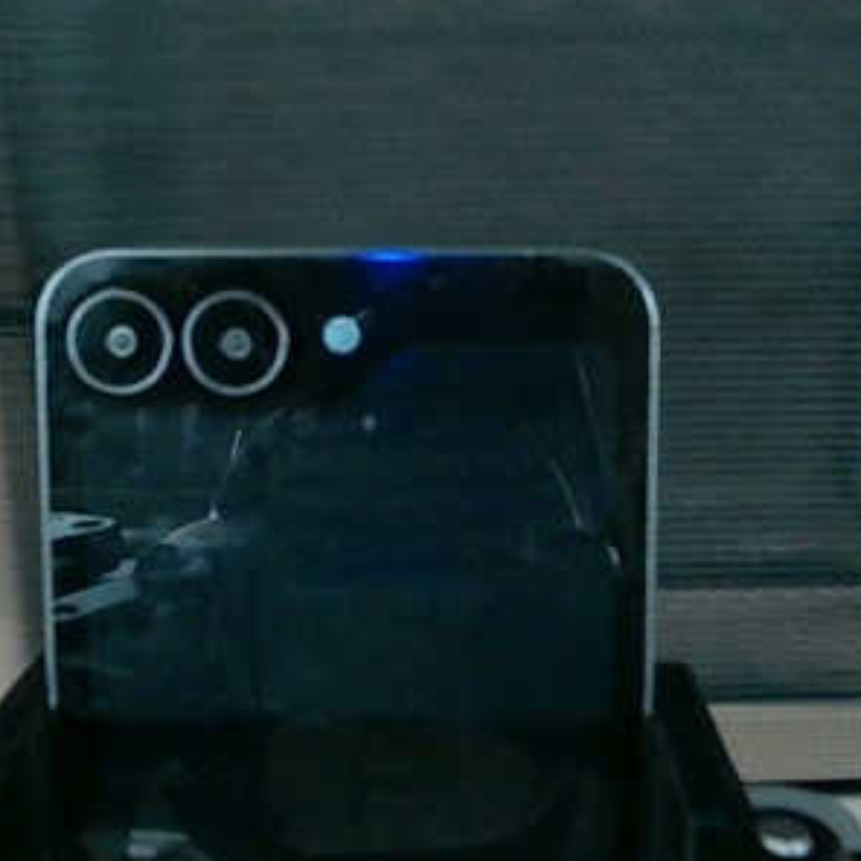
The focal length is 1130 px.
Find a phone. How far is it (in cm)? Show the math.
Pixel: (350, 481)
Edges: (45, 583), (650, 583)
Size in pixels = 650 − 45 = 605 px
Actual size ≈ 7.4 cm
Depth = focal length × actual size ÷ size in pixels = 1130 × 7.4 ÷ 605 = 13.8 cm
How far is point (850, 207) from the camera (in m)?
0.368
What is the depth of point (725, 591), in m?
0.338
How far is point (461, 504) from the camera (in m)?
0.137
